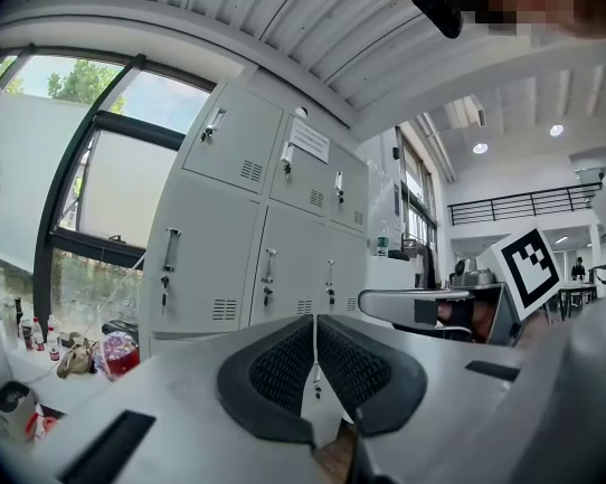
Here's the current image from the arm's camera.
**Question:** camera to pixel <363, 84> distance pls
**Answer:** 1.21 m.

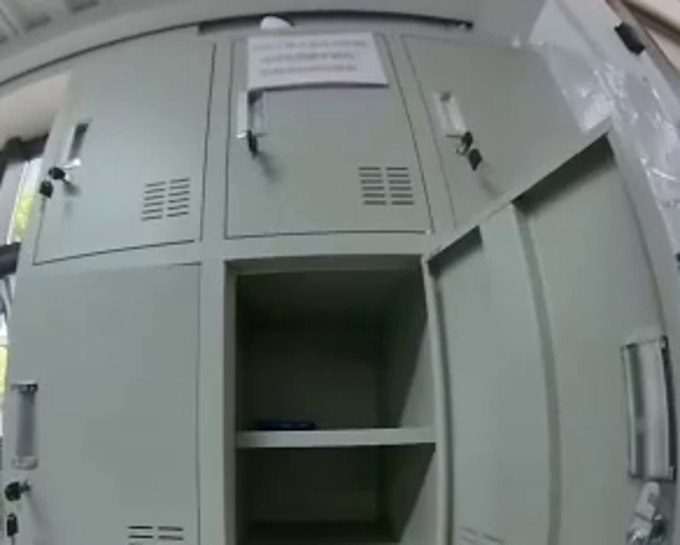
**Question:** camera to pixel <89, 411> distance pls
**Answer:** 0.31 m.

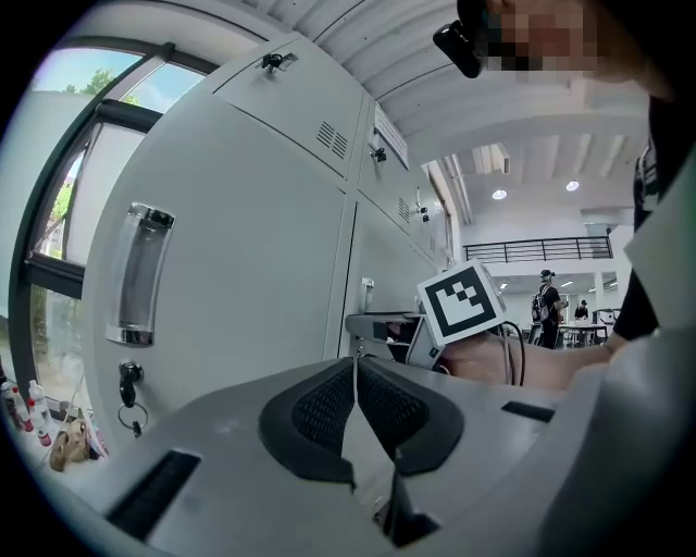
**Question:** camera to pixel <222, 162> distance pls
**Answer:** 0.13 m.

